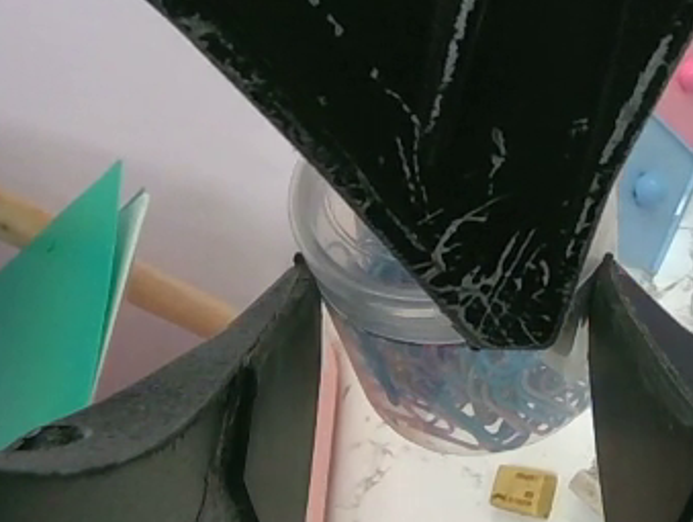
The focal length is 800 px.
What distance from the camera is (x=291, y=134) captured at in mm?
84

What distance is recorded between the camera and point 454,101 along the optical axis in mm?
86

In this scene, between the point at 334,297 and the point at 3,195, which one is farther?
the point at 3,195

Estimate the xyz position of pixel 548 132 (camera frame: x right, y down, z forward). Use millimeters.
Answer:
(23, -15, 90)

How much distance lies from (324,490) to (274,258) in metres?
0.25

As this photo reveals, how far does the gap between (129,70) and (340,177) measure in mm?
589

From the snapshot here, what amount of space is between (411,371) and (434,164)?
0.195 feet

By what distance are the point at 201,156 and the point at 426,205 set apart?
606 millimetres

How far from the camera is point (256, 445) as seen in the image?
0.308ft

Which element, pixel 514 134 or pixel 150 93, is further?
pixel 150 93

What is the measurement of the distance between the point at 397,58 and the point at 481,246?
0.091 ft

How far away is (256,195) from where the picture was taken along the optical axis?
0.71 meters

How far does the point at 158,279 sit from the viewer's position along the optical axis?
61.0cm

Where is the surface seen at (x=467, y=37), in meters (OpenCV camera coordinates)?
(0.012, -0.023, 0.079)

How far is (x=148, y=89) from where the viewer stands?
25.52 inches

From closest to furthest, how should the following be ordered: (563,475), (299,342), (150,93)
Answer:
(299,342) < (563,475) < (150,93)

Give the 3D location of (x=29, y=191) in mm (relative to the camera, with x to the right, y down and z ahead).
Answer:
(-233, -54, 633)

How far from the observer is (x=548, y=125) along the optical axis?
0.09 m

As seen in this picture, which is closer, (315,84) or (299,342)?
(315,84)

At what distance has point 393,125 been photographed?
0.09 metres

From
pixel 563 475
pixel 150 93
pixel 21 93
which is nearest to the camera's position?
pixel 563 475

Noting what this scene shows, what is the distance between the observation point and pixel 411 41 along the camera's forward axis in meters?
0.08
